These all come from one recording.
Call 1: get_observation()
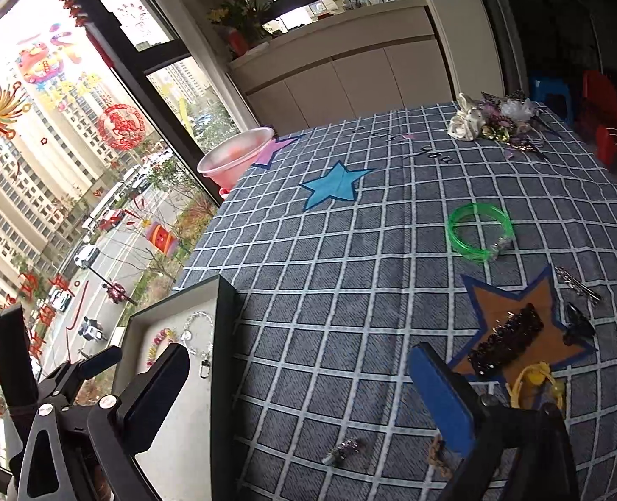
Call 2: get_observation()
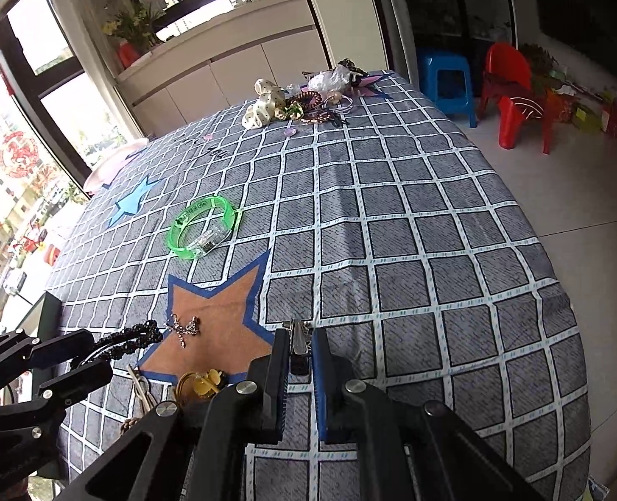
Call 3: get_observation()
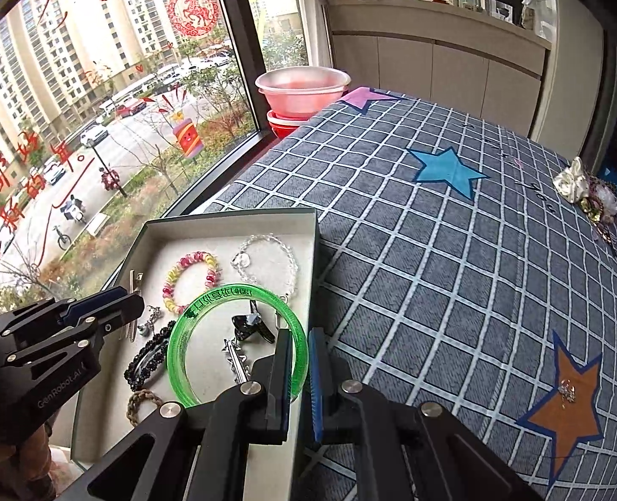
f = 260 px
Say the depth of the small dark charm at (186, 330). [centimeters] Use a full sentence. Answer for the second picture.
The small dark charm at (186, 330) is at a depth of 18.3 centimeters.
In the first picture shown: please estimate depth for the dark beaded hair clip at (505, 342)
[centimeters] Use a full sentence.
The depth at the dark beaded hair clip at (505, 342) is 15.2 centimeters.
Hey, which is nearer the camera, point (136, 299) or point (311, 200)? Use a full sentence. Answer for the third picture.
Between point (136, 299) and point (311, 200), the one more in the foreground is point (136, 299).
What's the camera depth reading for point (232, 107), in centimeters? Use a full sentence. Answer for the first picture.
From the lens, point (232, 107) is about 132.1 centimeters away.
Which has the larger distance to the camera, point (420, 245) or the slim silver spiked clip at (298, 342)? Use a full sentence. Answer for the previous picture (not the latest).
In terms of distance to the camera, between point (420, 245) and the slim silver spiked clip at (298, 342) the larger belongs to point (420, 245).
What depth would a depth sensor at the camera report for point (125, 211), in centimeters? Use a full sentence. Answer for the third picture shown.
Relative to the camera, point (125, 211) sits at a depth of 75.8 centimeters.
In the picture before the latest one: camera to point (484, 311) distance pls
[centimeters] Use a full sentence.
Relative to the camera, point (484, 311) sits at a depth of 13.5 centimeters.
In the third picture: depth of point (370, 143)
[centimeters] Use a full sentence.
The estimated depth of point (370, 143) from the camera is 37.2 centimeters.
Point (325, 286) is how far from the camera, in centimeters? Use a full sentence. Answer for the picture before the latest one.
Point (325, 286) lies at roughly 17.7 centimeters from the camera.
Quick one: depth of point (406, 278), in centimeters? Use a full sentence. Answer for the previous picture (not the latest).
The z-distance from the camera to point (406, 278) is 16.6 centimeters.
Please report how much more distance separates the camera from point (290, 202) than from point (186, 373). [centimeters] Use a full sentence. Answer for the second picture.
The camera's distance to point (290, 202) is greater than its distance to point (186, 373) by 9.3 centimeters.
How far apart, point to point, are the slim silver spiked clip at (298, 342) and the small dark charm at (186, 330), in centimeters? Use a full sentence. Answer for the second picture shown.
The 3D distance between the slim silver spiked clip at (298, 342) and the small dark charm at (186, 330) comes to 11.3 centimeters.
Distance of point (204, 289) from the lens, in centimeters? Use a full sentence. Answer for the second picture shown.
Point (204, 289) has a depth from the camera of 20.5 centimeters.
